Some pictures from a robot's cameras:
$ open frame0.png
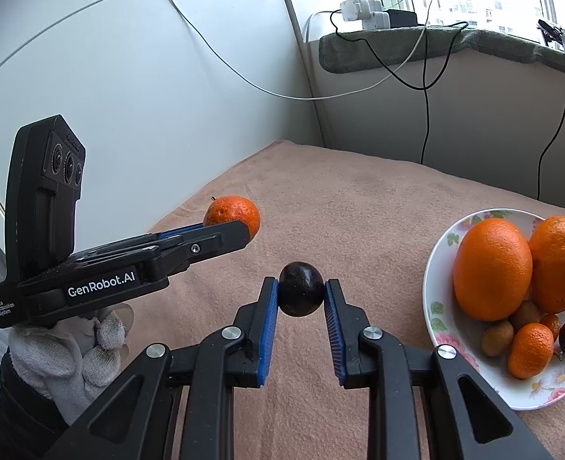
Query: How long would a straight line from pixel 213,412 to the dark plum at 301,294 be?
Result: 7.4 centimetres
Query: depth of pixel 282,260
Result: 25.8 centimetres
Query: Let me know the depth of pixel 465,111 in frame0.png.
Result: 29.1 centimetres
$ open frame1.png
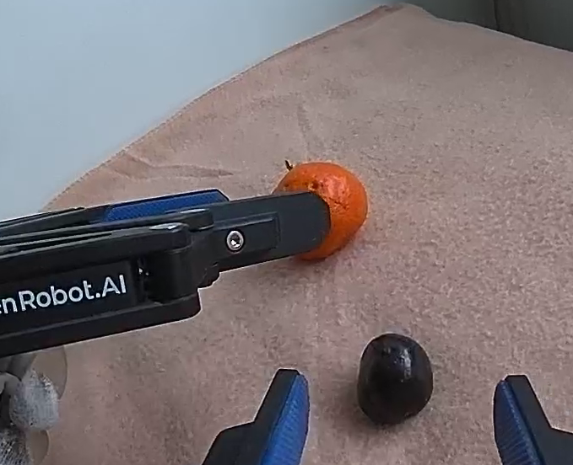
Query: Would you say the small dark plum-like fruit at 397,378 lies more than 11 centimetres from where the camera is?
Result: Yes
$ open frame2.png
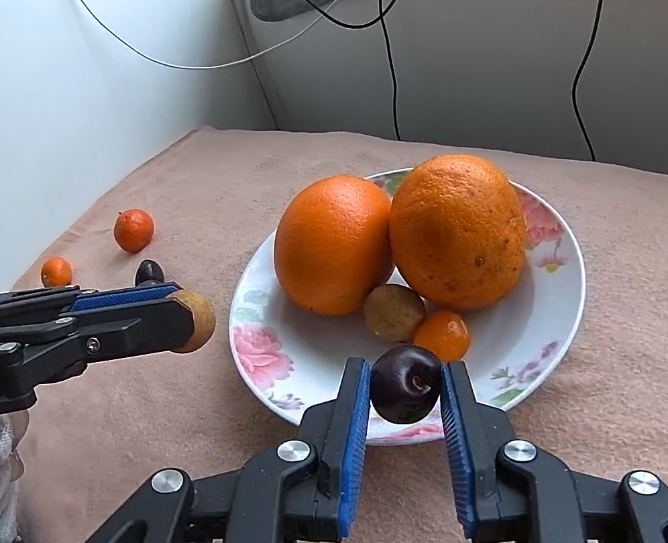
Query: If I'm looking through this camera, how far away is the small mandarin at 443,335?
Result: 17.5 centimetres
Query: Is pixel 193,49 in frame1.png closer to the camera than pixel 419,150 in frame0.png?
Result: Yes
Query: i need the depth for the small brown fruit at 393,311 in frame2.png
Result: 18.9 centimetres
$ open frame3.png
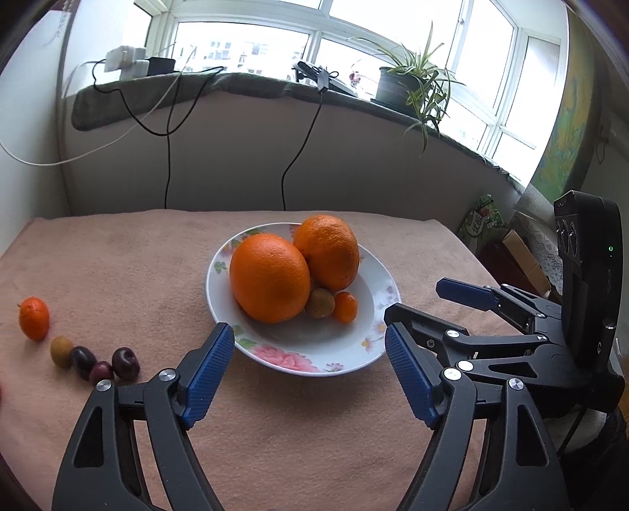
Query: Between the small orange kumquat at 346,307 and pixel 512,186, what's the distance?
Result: 103.4 centimetres
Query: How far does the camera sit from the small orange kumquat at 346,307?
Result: 21.5 centimetres
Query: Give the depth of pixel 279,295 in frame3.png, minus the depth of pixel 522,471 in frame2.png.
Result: 10.3 centimetres
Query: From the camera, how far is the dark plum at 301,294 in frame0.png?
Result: 11.5 centimetres
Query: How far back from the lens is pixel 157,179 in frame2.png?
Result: 48.0 centimetres
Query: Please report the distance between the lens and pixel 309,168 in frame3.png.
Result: 46.3 centimetres
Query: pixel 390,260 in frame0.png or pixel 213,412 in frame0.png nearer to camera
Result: Pixel 213,412 in frame0.png
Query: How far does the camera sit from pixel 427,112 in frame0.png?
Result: 34.6 centimetres
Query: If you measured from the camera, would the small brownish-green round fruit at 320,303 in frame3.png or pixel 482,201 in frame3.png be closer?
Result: The small brownish-green round fruit at 320,303 in frame3.png
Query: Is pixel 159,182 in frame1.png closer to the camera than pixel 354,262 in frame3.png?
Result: No
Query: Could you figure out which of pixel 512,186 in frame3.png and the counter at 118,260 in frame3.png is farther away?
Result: Pixel 512,186 in frame3.png
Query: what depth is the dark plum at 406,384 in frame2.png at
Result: 11.7 centimetres
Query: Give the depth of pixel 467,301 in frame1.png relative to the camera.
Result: 17.8 centimetres
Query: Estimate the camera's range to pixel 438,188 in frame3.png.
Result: 61.9 centimetres
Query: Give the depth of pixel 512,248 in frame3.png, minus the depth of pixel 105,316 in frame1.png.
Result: 50.4 centimetres
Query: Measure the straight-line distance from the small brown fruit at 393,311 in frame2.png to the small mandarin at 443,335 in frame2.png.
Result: 2.6 centimetres
